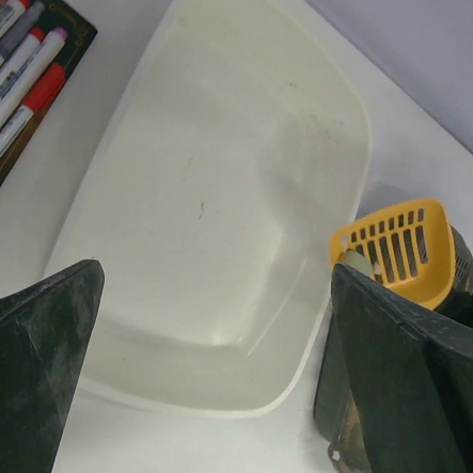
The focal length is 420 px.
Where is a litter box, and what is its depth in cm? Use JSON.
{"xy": [226, 173], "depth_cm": 44.6}
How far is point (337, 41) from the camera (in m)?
0.542
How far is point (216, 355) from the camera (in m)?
0.444
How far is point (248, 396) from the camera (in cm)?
40.3
